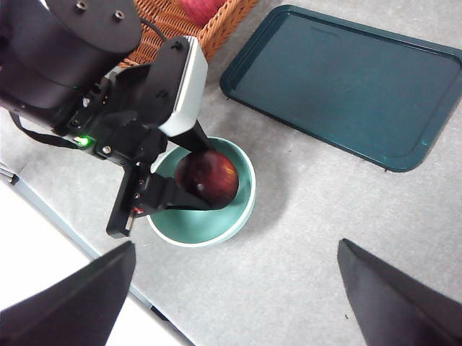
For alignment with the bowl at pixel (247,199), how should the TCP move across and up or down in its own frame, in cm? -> right by 1.0; down by 7.5
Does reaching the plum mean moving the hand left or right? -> left
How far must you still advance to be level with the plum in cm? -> 16.9
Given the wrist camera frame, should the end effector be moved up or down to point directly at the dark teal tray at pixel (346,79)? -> up
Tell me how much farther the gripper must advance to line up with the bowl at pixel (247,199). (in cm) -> 19.6
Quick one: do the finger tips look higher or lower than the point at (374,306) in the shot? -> higher
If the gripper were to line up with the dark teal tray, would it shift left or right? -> right
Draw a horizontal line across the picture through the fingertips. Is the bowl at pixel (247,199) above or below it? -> above
